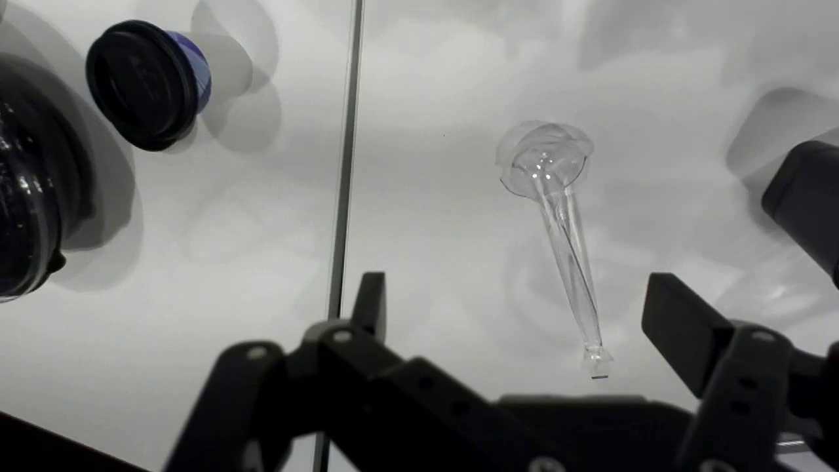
**What's the minimum gripper opening that fits around the lidded cup seen at [141, 85]?**
7.9cm

**Please report the distance between the lens and the lidded cup seen at [141, 85].**
31.8cm

**What distance is the holder seen at [809, 204] from the camera at?**
29.2cm

**What is the distance between the camera and the black bowl seen at [26, 210]?**
40.9cm

**If you measured straight from the black bowl seen at [26, 210] to the holder seen at [809, 204] with a ruler, what would you get?**
58.2cm

